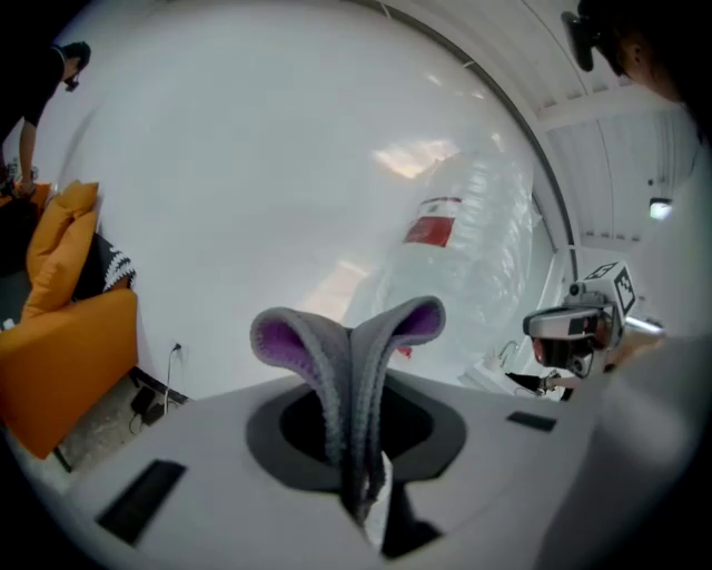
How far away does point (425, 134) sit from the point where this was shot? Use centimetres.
57.4
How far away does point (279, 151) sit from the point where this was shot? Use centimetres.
45.7
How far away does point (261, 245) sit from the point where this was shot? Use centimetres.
50.7
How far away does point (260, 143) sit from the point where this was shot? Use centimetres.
43.1
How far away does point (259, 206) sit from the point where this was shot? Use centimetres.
48.3
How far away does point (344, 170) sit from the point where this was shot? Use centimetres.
52.6
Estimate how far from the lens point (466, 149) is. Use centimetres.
64.3
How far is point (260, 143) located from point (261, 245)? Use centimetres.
37.0
